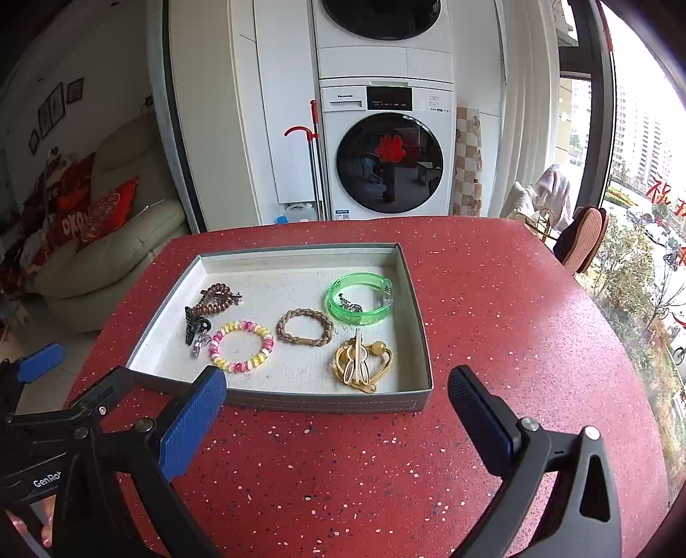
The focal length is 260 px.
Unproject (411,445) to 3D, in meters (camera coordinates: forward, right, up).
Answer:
(0.176, 0.059, -0.119)

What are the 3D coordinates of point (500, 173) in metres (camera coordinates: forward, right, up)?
(0.944, 0.752, 0.547)

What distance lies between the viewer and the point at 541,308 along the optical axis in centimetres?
26.6

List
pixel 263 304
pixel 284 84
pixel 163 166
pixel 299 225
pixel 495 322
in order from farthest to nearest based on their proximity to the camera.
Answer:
pixel 163 166, pixel 284 84, pixel 299 225, pixel 263 304, pixel 495 322

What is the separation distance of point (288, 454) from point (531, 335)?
27.8cm

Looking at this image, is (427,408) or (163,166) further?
(163,166)

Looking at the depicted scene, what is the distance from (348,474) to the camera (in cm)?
16.3

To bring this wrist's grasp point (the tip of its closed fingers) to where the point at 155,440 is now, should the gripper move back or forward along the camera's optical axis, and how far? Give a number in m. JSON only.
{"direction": "back", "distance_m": 0.074}

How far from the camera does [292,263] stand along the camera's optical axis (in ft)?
1.17

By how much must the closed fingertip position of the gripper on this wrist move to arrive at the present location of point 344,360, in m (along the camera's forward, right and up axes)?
(0.107, 0.007, -0.025)

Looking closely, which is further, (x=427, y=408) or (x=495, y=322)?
(x=495, y=322)

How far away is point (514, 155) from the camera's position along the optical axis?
0.83m

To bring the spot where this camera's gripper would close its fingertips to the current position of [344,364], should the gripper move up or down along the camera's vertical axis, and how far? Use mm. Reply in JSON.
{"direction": "down", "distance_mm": 28}

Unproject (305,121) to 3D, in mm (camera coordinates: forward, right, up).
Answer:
(1000, -137, 770)

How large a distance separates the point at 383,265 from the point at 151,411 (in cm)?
33.2

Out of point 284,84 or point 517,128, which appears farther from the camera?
point 284,84

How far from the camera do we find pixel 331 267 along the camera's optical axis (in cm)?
35.6

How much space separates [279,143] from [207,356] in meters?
1.13

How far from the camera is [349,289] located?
0.32 meters

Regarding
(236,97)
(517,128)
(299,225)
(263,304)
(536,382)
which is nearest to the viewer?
(536,382)

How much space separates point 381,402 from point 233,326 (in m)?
0.18

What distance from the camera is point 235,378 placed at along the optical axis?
232mm

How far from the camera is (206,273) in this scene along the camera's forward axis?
372 millimetres

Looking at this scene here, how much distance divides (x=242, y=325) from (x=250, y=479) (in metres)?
0.16

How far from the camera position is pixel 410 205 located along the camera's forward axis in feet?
3.97

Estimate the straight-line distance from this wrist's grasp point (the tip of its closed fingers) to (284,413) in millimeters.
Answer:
112

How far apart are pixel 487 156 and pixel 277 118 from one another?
1.09 metres
